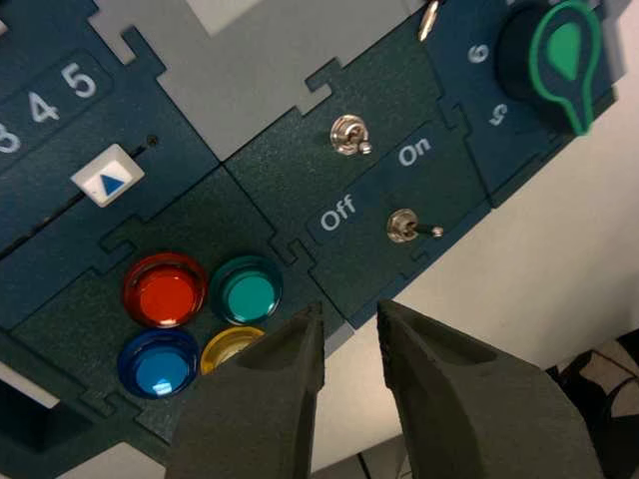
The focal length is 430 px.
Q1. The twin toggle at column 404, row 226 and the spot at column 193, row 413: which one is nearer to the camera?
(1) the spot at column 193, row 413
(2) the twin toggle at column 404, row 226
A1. (1)

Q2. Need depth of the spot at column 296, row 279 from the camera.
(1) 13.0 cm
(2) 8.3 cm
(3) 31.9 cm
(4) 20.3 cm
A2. (4)

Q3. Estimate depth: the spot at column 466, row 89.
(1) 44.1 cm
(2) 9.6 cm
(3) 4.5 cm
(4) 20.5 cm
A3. (4)

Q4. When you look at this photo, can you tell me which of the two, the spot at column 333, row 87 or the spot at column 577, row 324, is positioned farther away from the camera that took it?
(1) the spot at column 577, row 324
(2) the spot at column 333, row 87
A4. (1)

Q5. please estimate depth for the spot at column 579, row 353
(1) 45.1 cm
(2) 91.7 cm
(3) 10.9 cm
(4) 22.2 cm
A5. (1)

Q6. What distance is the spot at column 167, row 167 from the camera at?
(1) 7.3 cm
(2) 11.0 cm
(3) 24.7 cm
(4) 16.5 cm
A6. (4)

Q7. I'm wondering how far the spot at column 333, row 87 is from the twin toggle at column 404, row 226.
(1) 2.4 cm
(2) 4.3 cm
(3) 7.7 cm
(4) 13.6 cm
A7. (3)

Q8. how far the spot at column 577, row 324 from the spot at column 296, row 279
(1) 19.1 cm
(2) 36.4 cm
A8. (2)

